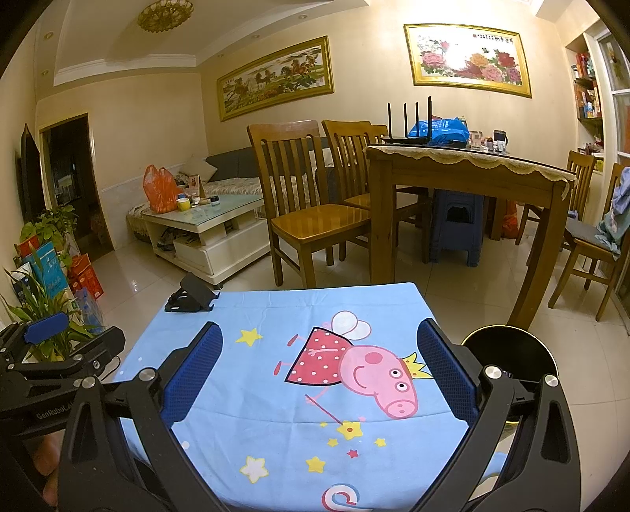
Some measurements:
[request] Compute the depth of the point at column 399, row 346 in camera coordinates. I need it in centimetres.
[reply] 38 cm
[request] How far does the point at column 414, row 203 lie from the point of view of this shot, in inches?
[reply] 51 in
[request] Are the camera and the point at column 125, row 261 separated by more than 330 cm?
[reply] Nope
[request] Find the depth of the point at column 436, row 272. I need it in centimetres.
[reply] 139 cm
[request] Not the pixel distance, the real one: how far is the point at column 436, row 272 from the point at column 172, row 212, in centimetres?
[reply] 195 cm
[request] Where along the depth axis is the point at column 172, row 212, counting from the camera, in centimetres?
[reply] 163 cm
